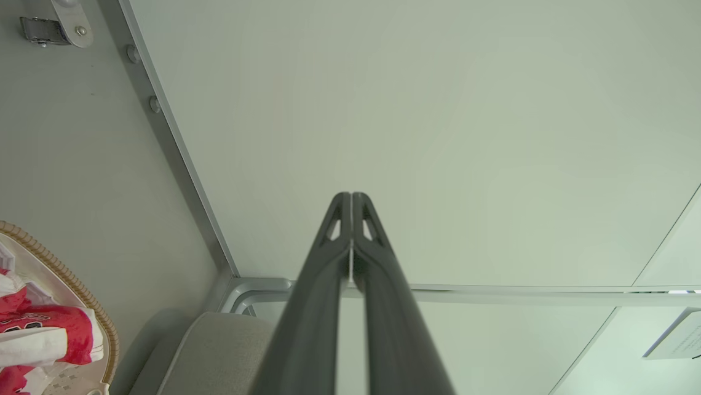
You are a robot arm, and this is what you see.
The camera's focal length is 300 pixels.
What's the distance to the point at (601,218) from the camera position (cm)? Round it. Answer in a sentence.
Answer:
The depth is 70 centimeters.
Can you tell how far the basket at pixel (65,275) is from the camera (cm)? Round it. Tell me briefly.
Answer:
About 33 centimeters.
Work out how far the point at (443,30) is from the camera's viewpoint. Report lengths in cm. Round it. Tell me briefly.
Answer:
48 centimeters or so.
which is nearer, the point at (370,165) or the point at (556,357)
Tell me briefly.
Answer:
Should be the point at (370,165).
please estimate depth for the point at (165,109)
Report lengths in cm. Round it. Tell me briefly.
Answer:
Approximately 61 centimeters.
